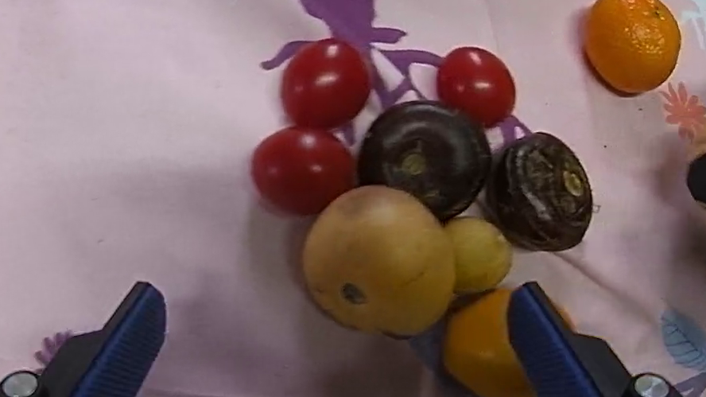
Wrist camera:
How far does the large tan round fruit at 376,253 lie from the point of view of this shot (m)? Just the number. 0.122
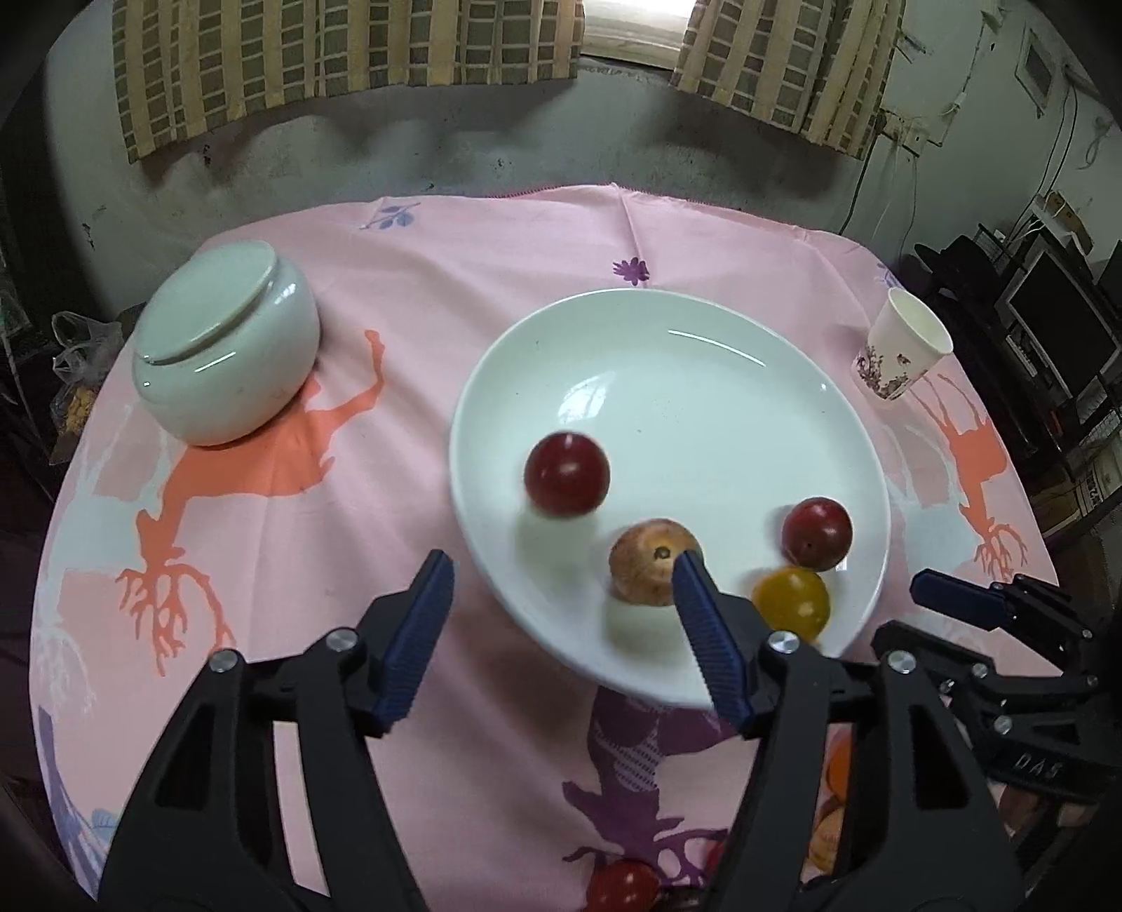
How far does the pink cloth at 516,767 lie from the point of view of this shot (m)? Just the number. 0.143
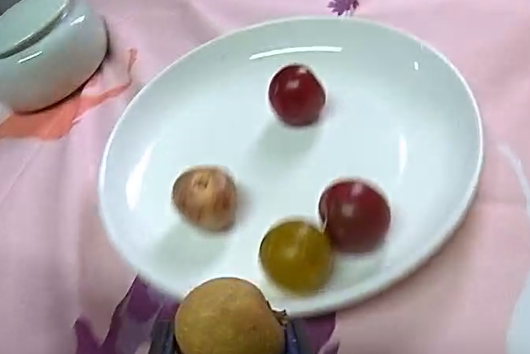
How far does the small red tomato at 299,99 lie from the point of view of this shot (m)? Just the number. 0.319
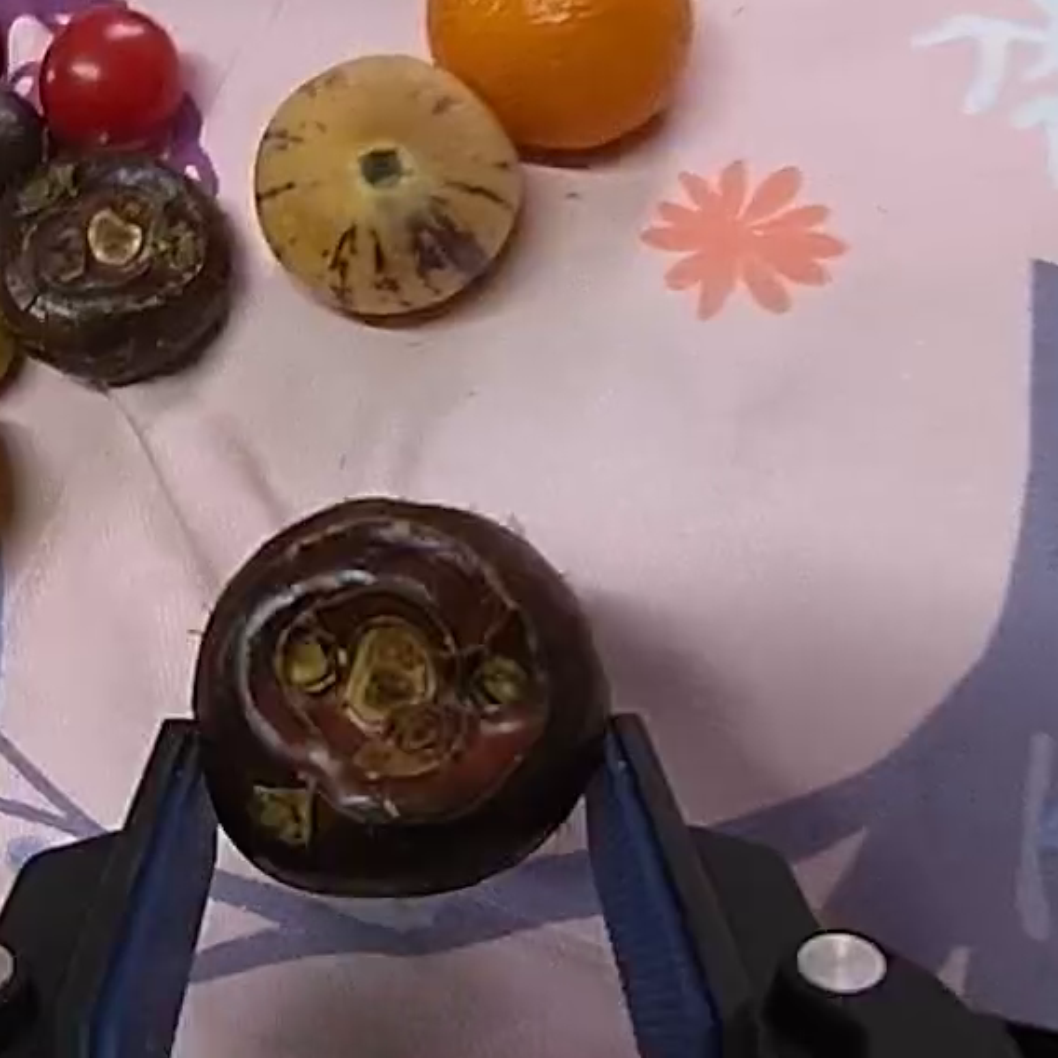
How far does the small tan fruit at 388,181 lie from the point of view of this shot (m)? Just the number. 0.171
